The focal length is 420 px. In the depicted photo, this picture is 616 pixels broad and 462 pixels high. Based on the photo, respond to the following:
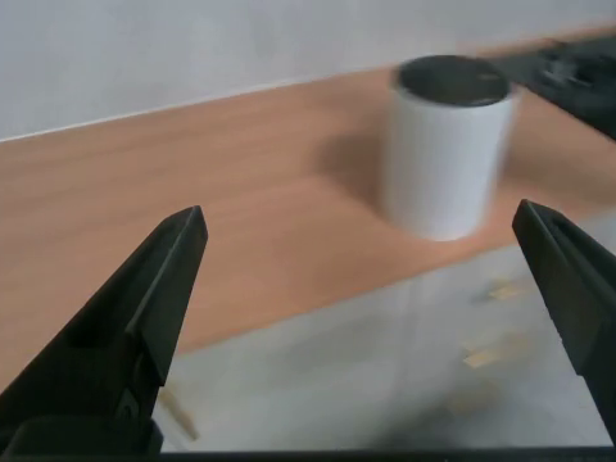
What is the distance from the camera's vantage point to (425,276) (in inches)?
22.86

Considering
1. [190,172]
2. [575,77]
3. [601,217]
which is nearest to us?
[601,217]

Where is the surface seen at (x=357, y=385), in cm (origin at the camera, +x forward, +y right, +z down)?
(81.3, 9.7, 30.3)

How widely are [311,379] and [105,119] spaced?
2.130 ft

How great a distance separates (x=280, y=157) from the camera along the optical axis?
0.721m

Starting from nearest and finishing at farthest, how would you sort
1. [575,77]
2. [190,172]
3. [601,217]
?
[601,217] → [190,172] → [575,77]

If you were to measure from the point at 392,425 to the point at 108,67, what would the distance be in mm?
898

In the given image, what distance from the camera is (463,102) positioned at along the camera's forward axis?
43.6cm

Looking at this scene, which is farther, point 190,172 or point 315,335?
point 190,172

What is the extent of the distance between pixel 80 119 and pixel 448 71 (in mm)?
720

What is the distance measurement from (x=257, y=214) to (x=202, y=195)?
0.101 meters

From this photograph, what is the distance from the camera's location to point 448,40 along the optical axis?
103.5 cm

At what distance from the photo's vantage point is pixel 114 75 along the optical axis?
32.50 inches

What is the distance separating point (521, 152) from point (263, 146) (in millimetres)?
443

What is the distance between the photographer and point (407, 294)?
60.3 cm

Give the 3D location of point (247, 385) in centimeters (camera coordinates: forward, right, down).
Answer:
(62.1, -9.0, 22.8)

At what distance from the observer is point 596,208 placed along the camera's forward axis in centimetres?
58.2

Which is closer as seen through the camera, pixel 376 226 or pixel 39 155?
pixel 376 226

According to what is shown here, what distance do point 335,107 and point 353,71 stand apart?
0.710 feet

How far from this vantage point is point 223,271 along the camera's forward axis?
21.63 inches

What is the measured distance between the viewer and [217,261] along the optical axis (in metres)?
0.563

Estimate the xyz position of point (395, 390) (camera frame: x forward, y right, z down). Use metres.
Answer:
(0.884, 0.188, 0.342)
